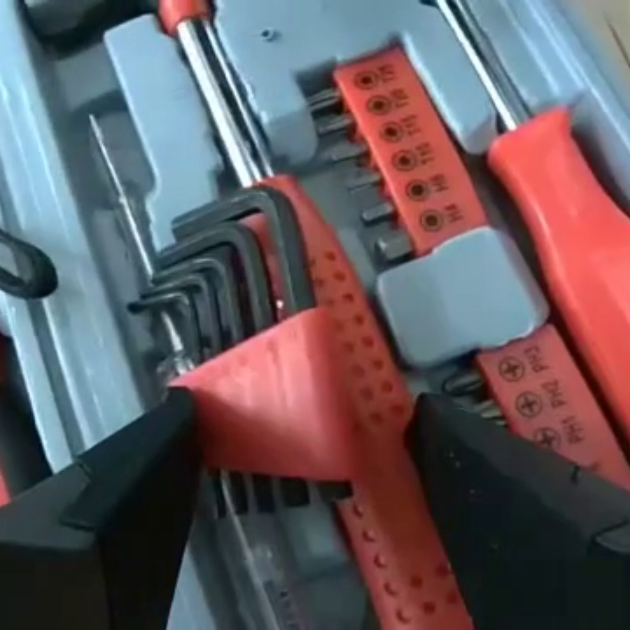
Gust hitting the red-handled screwdriver at (618,324) on its outward-facing side: would it move right or left in the photo?
Answer:
Left.
Is a right pan the correct fix for the grey-blue moulded plastic tool case at (74,286) being off-centre?
Answer:
No.
Suppose you trimmed away the left half of the picture. Would most of the grey-blue moulded plastic tool case at (74,286) remain?
Answer:
No.
